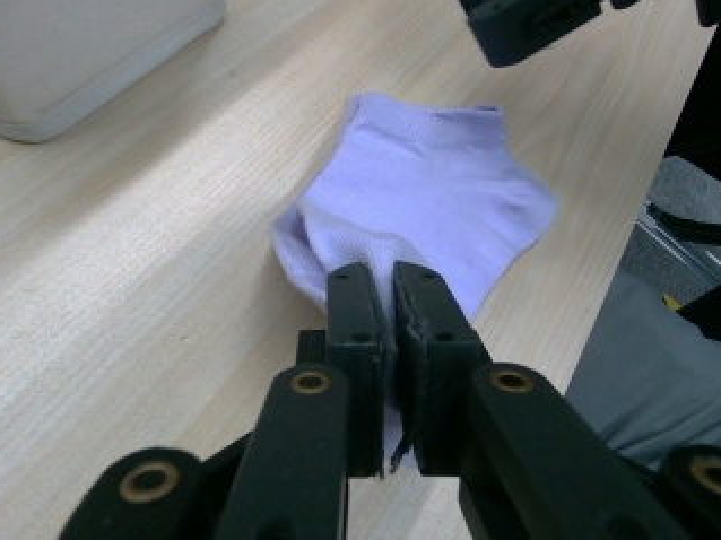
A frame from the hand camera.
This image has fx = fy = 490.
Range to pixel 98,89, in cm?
16.5 centimeters
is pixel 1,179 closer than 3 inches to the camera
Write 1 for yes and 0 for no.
0
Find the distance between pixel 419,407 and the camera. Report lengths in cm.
7.9 centimeters
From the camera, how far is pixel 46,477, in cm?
12.8 centimeters
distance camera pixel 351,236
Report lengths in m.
0.122 meters
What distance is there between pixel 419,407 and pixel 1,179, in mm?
152 millimeters
